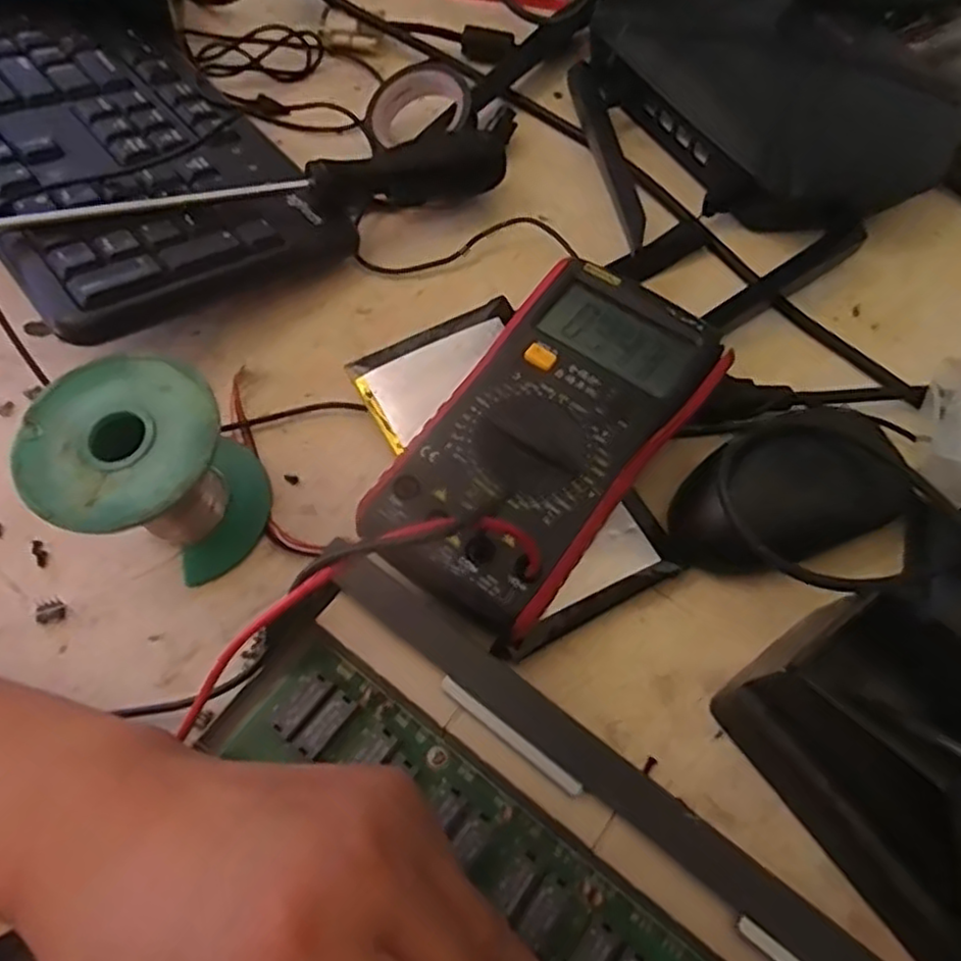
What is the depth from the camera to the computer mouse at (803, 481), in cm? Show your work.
Opposite edges: (670, 546), (898, 451)
Actual size across the line of sight ≈ 10.5 cm
Apparent size = √((898 - 670)² + (546 - 451)²) = 247 px
Focal length ≈ 700 px
Depth = focal length × actual size / apparent size = 700 × 10.5 / 247 = 29.8 cm
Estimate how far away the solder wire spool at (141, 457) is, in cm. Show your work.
Opposite edges: (26, 410), (269, 518)
Actual size across the line of sight ≈ 10.3 cm
Apparent size = √((269 - 26)² + (518 - 410)²) = 266 px
Depth = focal length × actual size / apparent size = 700 × 10.3 / 266 = 27.1 cm
